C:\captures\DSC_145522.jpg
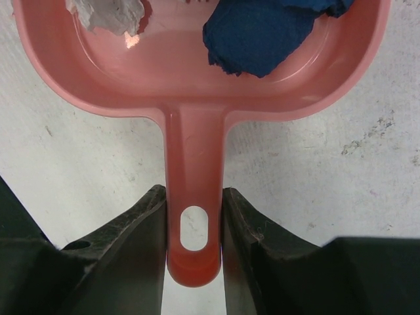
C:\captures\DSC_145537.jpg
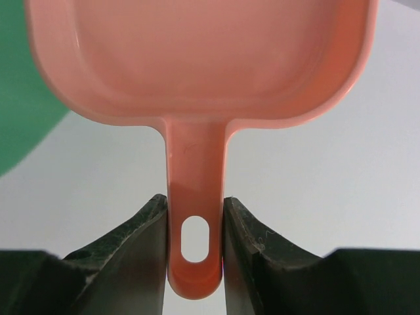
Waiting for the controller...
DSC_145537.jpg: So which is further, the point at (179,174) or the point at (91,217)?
It would be the point at (91,217).
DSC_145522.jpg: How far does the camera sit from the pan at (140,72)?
I'd estimate 14.3 centimeters.
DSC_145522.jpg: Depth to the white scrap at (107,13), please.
12.2 centimeters or so.
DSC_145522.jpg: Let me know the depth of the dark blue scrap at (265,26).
It's about 11.4 centimeters away.
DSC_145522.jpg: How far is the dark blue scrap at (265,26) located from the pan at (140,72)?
About 6.5 centimeters, straight-line.
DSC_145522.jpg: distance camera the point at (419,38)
13.0 centimeters.
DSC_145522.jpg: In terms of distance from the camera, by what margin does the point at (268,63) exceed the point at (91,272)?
Looks like 7.9 centimeters.
